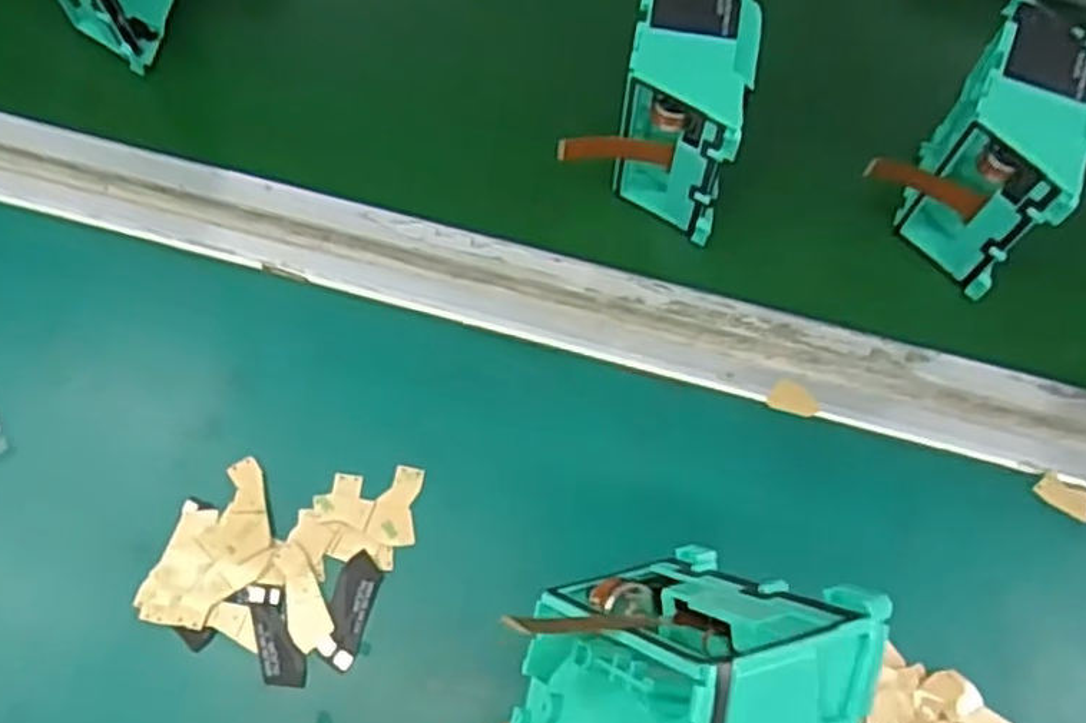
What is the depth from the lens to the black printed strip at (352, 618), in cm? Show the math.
Opposite edges: (367, 553), (330, 664)
Physical size parallel to the image plane ≈ 4.1 cm
Size in the image = √((367 − 330)² + (664 − 553)²) = 117 px
Focal length ≈ 920 px
Distance = focal length × physical size ÷ size in the image = 920 × 4.1 ÷ 117 = 32.2 cm
